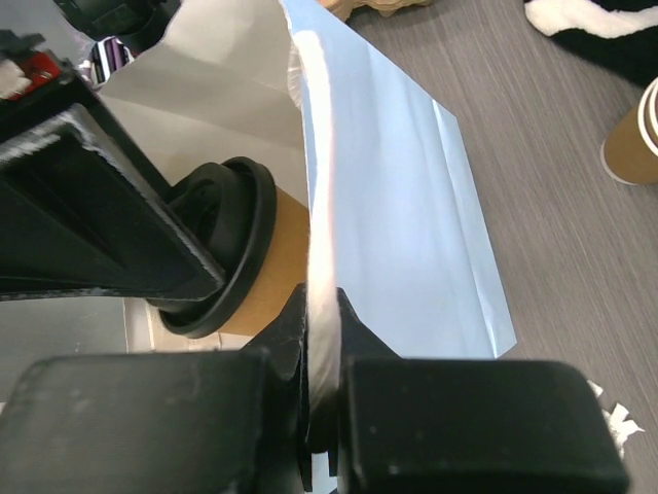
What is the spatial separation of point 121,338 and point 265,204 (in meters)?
0.376

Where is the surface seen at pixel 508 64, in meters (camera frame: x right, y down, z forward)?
(0.189, -0.194, 0.424)

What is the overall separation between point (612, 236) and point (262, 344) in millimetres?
419

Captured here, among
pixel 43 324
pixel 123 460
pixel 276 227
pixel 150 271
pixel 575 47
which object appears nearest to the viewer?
pixel 123 460

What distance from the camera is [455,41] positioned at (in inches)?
17.13

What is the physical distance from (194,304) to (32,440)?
0.144 meters

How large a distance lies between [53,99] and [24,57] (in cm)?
1.8

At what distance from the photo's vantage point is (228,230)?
163 mm

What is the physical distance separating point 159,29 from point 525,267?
454 mm

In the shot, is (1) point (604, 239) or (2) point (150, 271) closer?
(2) point (150, 271)

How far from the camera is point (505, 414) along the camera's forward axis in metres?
0.031

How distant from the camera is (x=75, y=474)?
29 millimetres

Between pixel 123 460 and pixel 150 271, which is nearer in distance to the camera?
pixel 123 460

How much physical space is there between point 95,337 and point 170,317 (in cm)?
34.6

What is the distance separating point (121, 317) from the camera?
46.0 centimetres

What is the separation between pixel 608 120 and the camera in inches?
15.83

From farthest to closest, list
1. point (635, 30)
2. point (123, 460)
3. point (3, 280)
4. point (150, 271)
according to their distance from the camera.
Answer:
point (635, 30) > point (150, 271) > point (3, 280) > point (123, 460)

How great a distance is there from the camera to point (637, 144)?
32.6 cm

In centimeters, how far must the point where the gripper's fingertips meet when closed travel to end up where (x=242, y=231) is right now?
4.5

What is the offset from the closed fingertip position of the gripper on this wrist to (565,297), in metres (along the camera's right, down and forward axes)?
(0.233, 0.032, 0.241)

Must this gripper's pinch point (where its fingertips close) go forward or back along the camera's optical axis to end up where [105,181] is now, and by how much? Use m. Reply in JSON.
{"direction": "back", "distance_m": 0.033}

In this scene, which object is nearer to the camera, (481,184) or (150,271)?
(150,271)

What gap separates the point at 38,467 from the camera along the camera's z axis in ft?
0.096

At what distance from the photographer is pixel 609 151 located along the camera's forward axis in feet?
1.247

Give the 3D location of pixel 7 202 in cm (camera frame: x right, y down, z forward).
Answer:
(-8.7, -1.2, 10.7)

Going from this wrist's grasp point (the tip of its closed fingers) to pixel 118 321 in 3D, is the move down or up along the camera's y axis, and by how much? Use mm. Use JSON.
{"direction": "down", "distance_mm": 68}

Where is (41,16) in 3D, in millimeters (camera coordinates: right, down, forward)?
(-381, -303, 526)
